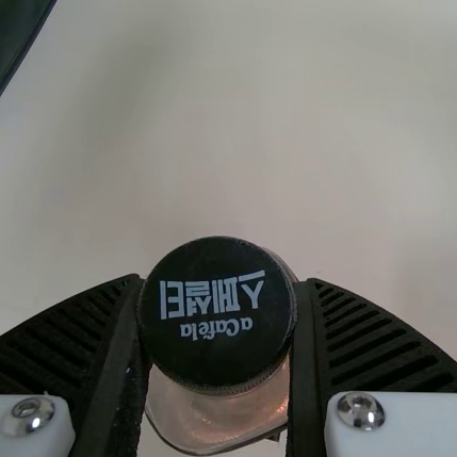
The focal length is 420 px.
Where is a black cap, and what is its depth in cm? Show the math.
Location: (216, 304)
Opposite edges: (197, 390), (235, 238)
Size in pixels = sqrt((235 - 197)^2 + (390 - 238)^2) = 157 px
True size ≈ 4.0 cm
Depth = focal length * true size / size in pixels = 420 * 4.0 / 157 = 10.7 cm
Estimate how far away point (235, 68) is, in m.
0.38
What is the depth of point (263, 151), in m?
0.34
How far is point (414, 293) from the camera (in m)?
0.28
